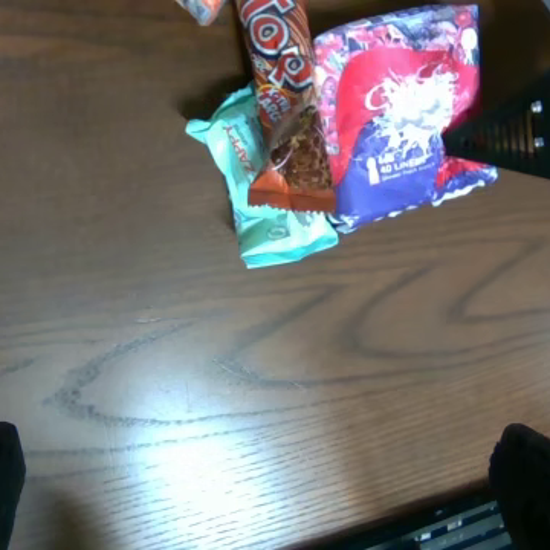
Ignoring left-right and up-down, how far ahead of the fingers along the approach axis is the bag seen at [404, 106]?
25.3 cm

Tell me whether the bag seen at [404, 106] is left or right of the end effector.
right

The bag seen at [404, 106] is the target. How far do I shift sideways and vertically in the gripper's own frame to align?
right: 9.4 cm, up: 3.1 cm

